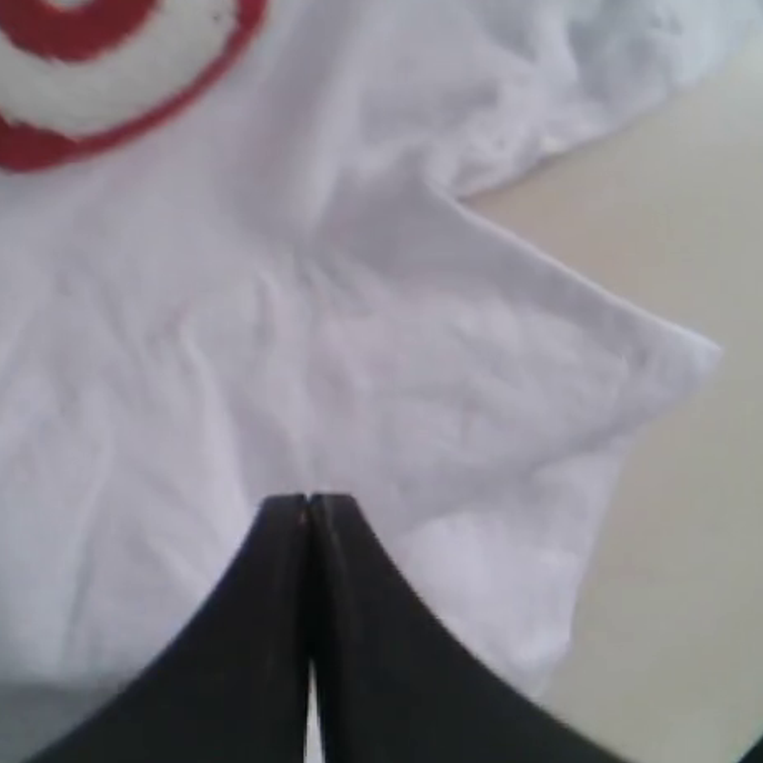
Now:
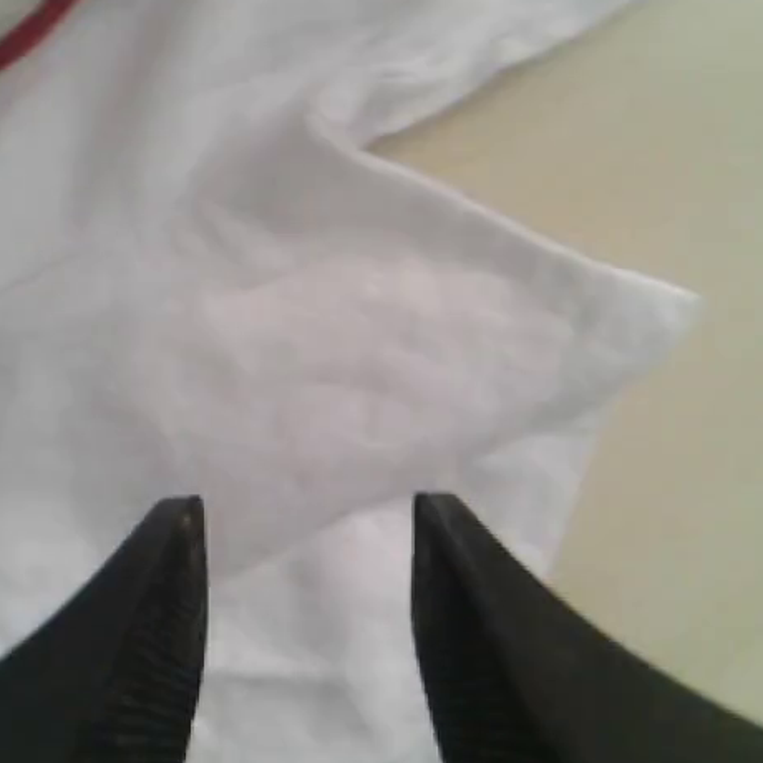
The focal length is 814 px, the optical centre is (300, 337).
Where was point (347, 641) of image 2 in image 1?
hidden
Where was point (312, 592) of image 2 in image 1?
hidden
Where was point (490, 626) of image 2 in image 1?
on the gripper
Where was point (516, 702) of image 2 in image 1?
on the gripper
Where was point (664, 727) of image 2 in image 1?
on the gripper
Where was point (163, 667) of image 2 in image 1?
on the gripper
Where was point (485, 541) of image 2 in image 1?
on the gripper
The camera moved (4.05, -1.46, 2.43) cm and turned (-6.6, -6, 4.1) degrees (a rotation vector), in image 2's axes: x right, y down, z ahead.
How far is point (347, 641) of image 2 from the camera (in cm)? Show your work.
In image 1: hidden, so can't triangulate
Depth ≈ 21.4 cm
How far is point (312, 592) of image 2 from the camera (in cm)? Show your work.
In image 1: hidden, so can't triangulate
Depth ≈ 21.2 cm
